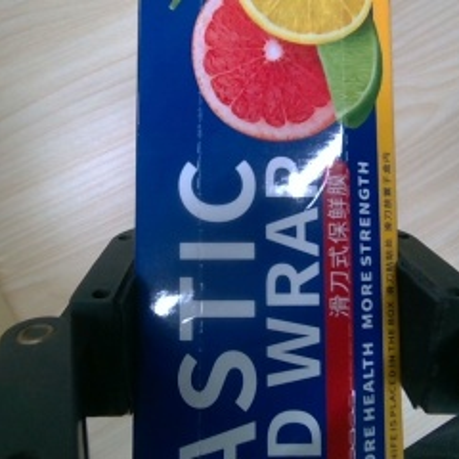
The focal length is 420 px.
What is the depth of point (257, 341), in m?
0.08
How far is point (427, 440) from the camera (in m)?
0.35
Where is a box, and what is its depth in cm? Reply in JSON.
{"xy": [268, 366], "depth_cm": 8.0}
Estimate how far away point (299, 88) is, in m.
0.08
